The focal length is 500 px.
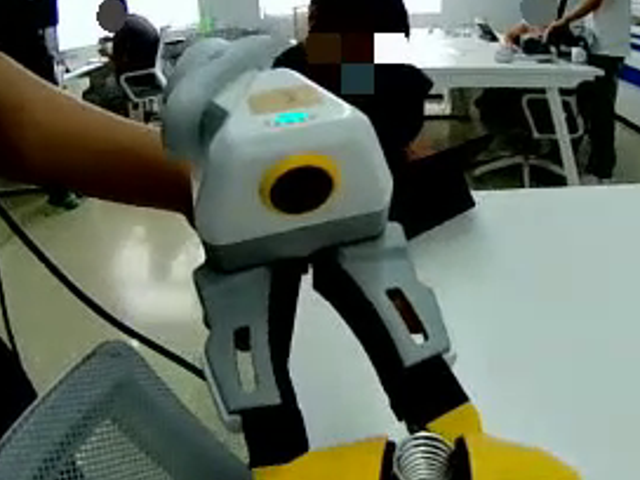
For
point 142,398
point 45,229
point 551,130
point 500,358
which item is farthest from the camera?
point 45,229

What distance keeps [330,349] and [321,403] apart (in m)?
0.07

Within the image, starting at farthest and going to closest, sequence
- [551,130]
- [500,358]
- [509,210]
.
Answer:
[551,130] > [509,210] > [500,358]

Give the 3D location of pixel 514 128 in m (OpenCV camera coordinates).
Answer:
(0.995, -0.581, 2.386)

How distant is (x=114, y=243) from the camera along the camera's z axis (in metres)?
2.52

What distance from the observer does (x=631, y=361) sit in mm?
400

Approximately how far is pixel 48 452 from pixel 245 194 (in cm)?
19.1

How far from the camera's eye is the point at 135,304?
2008mm

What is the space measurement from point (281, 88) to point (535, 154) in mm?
2570

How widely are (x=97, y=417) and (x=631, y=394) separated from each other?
1.380ft

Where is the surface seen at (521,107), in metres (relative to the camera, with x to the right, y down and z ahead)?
(0.986, -0.664, 2.259)

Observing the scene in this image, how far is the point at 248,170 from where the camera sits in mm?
166

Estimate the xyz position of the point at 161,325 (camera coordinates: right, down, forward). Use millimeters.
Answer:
(-630, 335, 1860)

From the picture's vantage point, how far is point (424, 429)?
0.567 ft

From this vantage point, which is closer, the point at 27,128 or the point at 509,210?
the point at 27,128

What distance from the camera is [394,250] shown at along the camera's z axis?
0.696 ft

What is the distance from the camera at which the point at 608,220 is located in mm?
654

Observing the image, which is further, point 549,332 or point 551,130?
point 551,130

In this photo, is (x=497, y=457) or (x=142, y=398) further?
(x=142, y=398)

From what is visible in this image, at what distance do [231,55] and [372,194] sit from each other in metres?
0.08

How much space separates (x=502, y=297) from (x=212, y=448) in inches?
14.06

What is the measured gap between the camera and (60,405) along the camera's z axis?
0.24 metres

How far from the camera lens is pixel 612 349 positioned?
422 millimetres
